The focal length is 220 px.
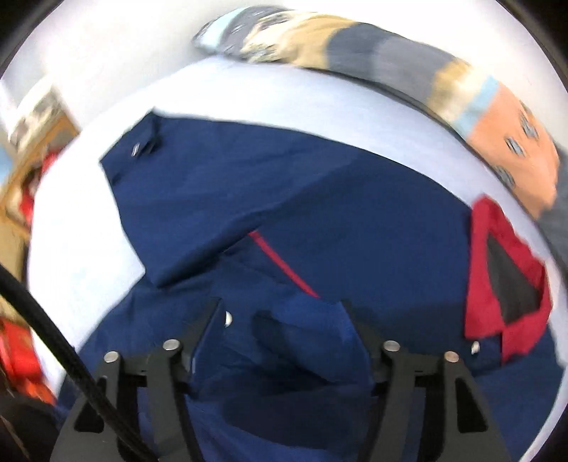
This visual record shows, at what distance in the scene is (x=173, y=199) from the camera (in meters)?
0.219

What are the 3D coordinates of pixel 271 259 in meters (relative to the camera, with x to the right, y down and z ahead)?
(-0.008, 0.013, 0.181)

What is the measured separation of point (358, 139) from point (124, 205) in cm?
33.0

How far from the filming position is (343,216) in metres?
0.196

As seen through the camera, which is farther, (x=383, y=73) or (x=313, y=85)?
(x=313, y=85)

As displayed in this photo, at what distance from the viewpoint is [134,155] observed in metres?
0.288

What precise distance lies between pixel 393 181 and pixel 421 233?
65 millimetres

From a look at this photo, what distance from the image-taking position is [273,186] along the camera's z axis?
0.695 feet

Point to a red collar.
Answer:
[486,249]

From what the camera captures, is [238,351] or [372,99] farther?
[372,99]

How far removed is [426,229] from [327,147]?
0.472 feet

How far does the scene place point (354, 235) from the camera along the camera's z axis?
0.612 ft

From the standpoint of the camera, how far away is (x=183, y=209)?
8.24 inches

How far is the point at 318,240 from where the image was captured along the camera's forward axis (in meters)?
0.186

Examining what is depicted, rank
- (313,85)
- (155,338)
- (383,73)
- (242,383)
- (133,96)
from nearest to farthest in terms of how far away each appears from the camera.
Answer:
(242,383) < (155,338) < (383,73) < (313,85) < (133,96)

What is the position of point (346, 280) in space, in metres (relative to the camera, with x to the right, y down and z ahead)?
(0.052, 0.029, 0.168)

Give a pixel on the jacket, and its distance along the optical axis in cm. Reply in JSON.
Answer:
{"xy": [320, 213], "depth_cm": 19.8}

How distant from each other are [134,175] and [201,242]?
0.664 feet

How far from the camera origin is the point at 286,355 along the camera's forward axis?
0.140 metres
